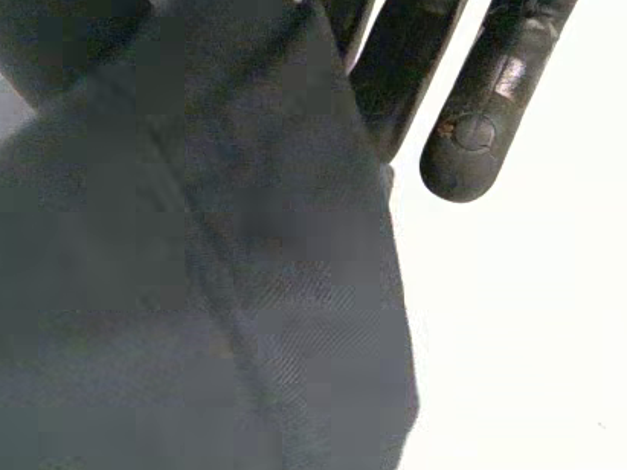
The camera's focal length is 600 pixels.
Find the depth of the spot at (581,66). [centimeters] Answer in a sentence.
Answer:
The camera is separated from the spot at (581,66) by 65.7 centimeters.
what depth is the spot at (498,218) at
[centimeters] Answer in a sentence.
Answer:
From the lens, the spot at (498,218) is about 71.3 centimeters away.
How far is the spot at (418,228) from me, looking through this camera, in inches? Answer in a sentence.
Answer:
From where the picture was taken, the spot at (418,228) is about 30.6 inches away.
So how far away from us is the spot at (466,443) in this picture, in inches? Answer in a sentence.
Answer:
Looking through the camera, the spot at (466,443) is about 23.4 inches away.
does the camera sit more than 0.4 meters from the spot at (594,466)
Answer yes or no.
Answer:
Yes.
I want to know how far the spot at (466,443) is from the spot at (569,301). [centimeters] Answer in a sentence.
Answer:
Taking depth into account, the spot at (466,443) and the spot at (569,301) are 19.4 centimeters apart.
